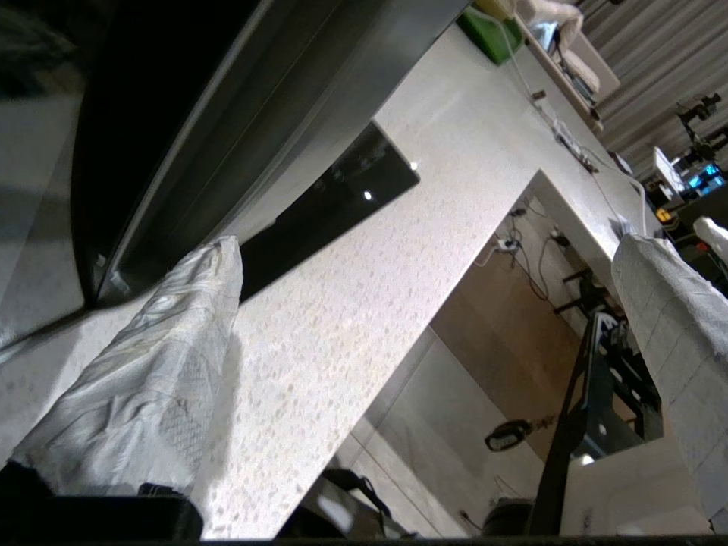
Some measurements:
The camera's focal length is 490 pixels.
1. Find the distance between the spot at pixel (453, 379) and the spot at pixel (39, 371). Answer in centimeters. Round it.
154 centimeters
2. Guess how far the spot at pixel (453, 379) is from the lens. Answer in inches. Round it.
64 inches
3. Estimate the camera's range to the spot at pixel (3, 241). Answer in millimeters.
215 millimeters
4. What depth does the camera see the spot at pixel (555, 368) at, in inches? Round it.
82 inches
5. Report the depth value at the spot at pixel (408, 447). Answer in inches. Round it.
54 inches
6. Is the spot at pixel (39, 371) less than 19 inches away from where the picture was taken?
Yep
